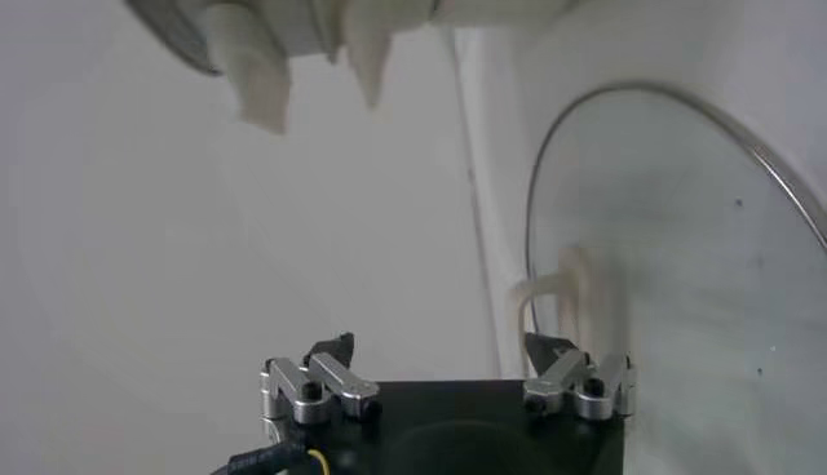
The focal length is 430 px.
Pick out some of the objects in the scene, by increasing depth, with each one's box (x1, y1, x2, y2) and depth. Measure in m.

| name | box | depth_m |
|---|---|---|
| glass pot lid | [526, 83, 827, 474] | 0.184 |
| white plastic hook | [509, 247, 596, 377] | 0.235 |

